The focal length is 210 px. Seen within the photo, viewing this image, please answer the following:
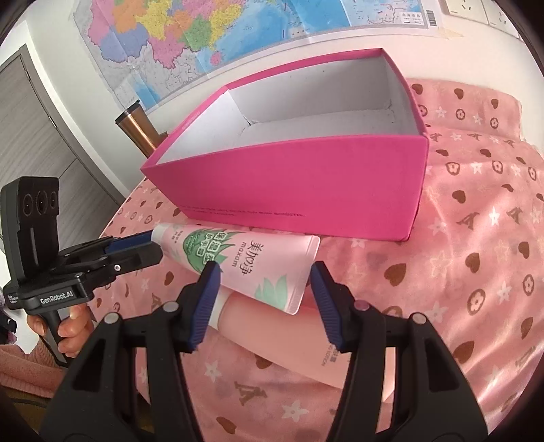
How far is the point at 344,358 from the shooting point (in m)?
0.101

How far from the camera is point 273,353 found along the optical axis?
0.394 feet

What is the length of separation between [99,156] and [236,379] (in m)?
1.536

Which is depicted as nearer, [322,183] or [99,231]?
[322,183]

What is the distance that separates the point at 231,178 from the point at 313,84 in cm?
23.8

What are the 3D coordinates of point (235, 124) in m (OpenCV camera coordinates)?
(-0.056, -0.173, 0.379)

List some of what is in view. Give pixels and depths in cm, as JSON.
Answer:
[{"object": "white cap", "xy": [221, 306], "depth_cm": 14.9}, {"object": "copper tumbler", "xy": [139, 133], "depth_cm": 44.6}, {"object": "open magenta box", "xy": [306, 190], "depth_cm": 14.8}]

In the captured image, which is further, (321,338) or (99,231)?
(99,231)

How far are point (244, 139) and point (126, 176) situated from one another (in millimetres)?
1135

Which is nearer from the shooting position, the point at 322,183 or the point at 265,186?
the point at 322,183

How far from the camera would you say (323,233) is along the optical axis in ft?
0.620

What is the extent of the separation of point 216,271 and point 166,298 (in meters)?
0.156

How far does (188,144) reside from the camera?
0.969ft

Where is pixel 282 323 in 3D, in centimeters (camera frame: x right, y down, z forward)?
(1.3, 7.6, 13.0)

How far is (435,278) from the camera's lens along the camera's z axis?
0.377 feet

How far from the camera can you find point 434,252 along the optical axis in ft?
0.410

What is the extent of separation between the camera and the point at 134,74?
0.440 m

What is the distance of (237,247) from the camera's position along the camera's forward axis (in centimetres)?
13.7
